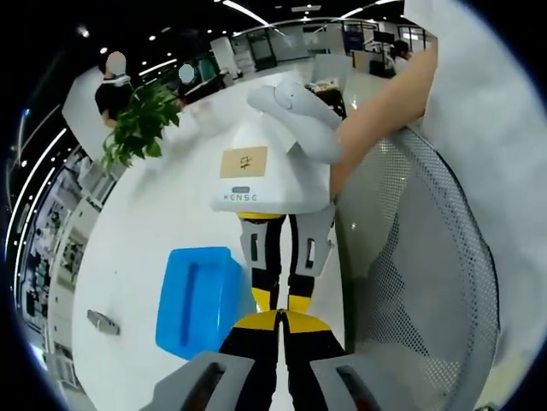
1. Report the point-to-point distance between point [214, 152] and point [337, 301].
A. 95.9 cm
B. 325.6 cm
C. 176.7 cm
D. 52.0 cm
D.
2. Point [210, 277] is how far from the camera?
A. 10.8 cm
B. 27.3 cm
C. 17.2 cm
B.
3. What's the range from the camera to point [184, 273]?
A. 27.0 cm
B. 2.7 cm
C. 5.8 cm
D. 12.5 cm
A.
